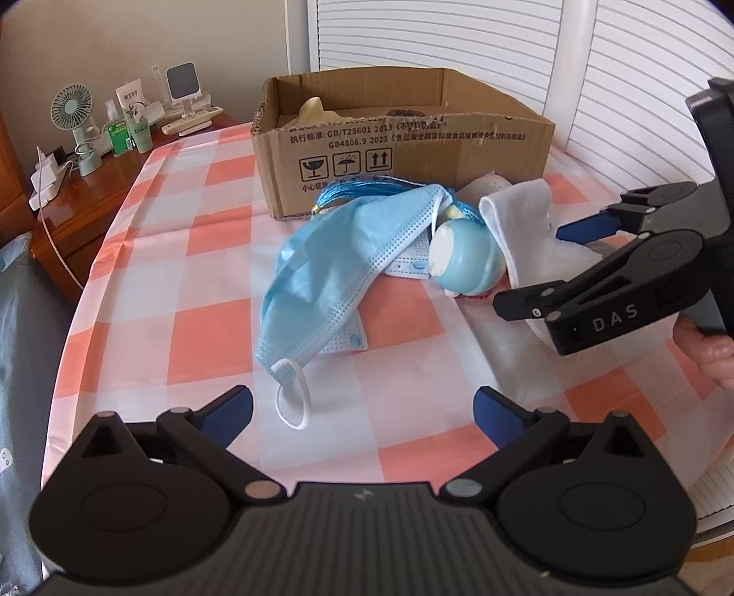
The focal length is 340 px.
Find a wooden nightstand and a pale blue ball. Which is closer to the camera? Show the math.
Wooden nightstand: at (92, 183), depth ≈ 47.0 cm
Pale blue ball: at (464, 262), depth ≈ 17.9 cm
Comparison: 17.9 < 47.0
Answer: pale blue ball
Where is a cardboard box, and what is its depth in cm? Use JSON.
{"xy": [403, 151], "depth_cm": 23.5}
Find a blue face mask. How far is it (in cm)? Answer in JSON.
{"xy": [340, 257], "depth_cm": 20.1}
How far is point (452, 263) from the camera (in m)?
0.18
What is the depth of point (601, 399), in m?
0.16
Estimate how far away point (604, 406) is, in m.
0.15
